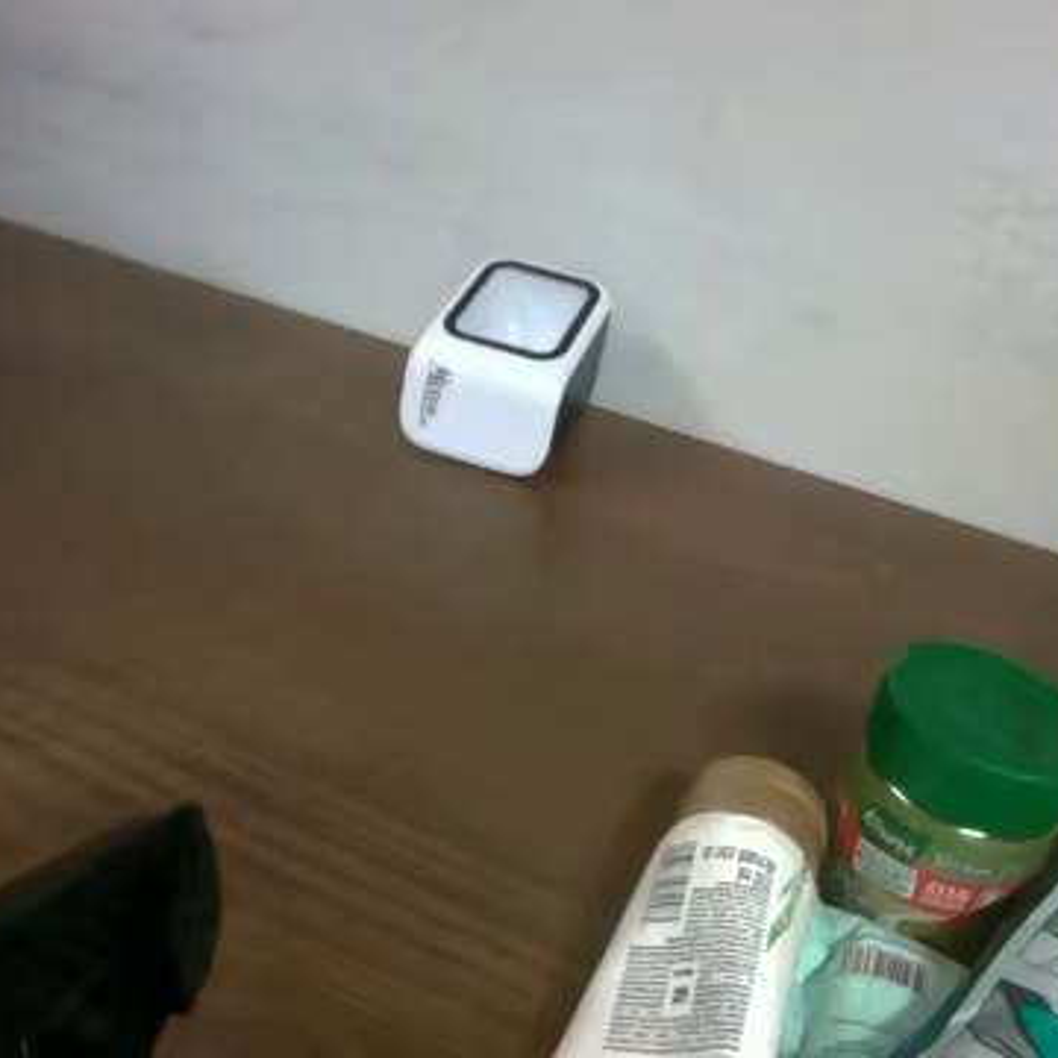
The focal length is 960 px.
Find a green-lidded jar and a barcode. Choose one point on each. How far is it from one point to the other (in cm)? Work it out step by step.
Green-lidded jar: pixel (962, 780), depth ≈ 26.7 cm
Barcode: pixel (677, 865), depth ≈ 26.8 cm
Difference across the image ≈ 8.3 cm
Depth difference = 26.8 − 26.7 = 0.1 cm
Distance = √(difference across the image² + depth difference²) = √(8.3² + 0.1²) = 8.3 cm
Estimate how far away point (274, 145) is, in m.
0.656
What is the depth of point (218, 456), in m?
0.497
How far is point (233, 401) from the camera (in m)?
0.554
